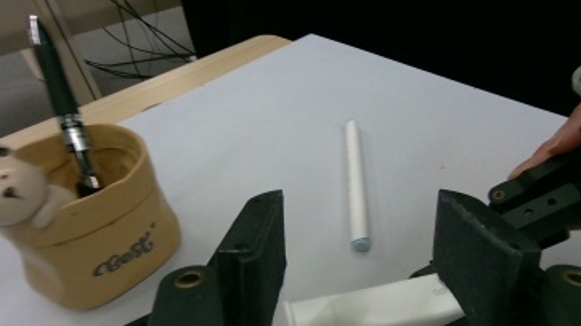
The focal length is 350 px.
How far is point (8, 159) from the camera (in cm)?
14.4
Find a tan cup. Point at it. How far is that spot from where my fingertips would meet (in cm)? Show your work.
Where the fingertips would meet: pixel (361, 216), depth ≈ 11.4 cm
Tan cup: pixel (89, 230), depth ≈ 17.0 cm
Ahead = object depth - fingertip depth = 17.0 - 11.4 = 5.6 cm
Right of the fingertips ≈ -12.9 cm
Down from the fingertips ≈ 1.1 cm
Distance = √(ahead² + right² + down²) = √(5.6² + (-12.9)² + 1.1²) = 14.1 cm
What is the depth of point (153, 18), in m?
2.043
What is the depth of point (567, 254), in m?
0.243
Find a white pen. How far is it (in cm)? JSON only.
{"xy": [357, 183], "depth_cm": 27.2}
